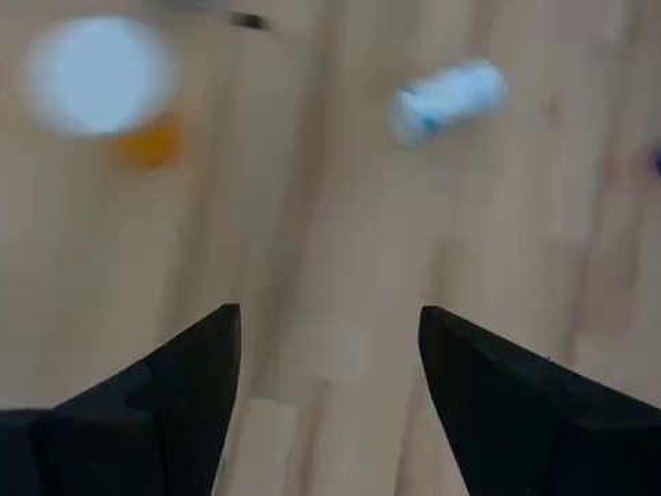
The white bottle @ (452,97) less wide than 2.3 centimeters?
No.
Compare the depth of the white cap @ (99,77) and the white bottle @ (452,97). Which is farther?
The white bottle.
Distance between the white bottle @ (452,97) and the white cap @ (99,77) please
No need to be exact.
27 centimeters.
